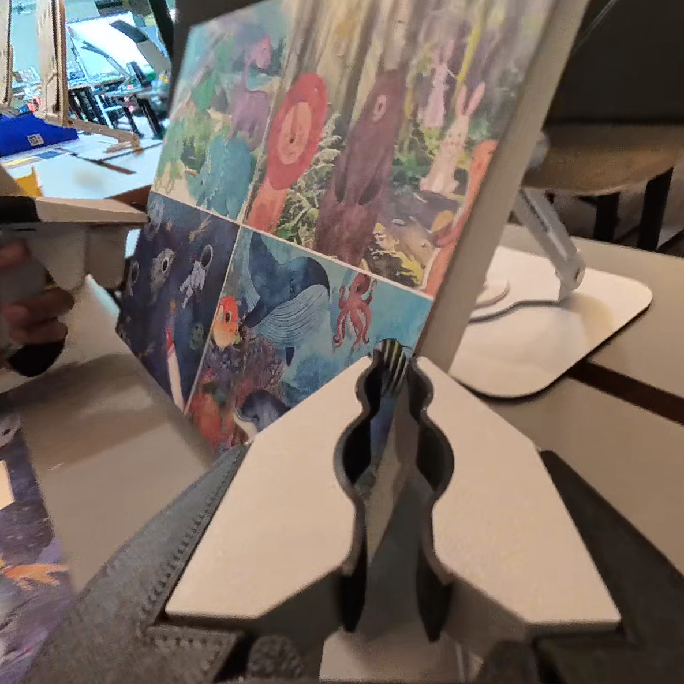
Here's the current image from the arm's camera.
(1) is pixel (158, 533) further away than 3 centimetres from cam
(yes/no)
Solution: Yes.
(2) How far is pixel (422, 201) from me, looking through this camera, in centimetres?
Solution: About 15.2 centimetres.
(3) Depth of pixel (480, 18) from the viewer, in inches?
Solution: About 5.8 inches.
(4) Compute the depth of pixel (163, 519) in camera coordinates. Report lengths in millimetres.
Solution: About 79 millimetres.
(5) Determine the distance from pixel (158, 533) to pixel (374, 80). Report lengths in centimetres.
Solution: About 16.8 centimetres.
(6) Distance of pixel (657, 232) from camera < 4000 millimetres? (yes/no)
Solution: Yes.
